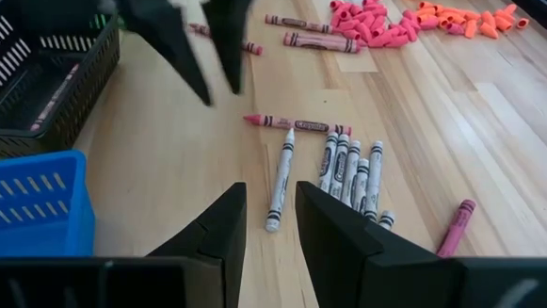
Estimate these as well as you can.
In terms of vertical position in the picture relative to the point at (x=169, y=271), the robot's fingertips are further up.
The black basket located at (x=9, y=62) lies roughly 29.6 centimeters from the fingertips.
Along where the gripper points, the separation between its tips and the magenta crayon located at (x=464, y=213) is 9.0 centimeters.
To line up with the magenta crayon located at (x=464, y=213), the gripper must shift right.
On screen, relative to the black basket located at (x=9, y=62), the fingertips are lower.
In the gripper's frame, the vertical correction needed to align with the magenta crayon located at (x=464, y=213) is 7.0 centimeters down.
